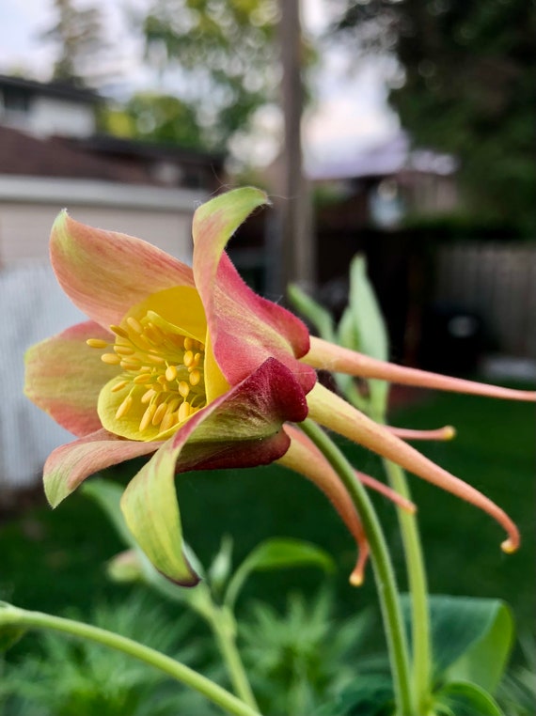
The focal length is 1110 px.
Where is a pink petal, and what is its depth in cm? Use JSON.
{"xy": [210, 449], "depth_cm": 15.8}
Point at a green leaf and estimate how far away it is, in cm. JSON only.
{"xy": [366, 328], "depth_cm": 22.9}
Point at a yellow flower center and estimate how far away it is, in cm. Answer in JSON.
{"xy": [151, 378], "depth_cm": 18.0}
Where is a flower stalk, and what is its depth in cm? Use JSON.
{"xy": [415, 590], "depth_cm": 21.5}
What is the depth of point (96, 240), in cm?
17.0
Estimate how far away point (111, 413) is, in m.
0.177
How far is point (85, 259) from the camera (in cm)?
17.2
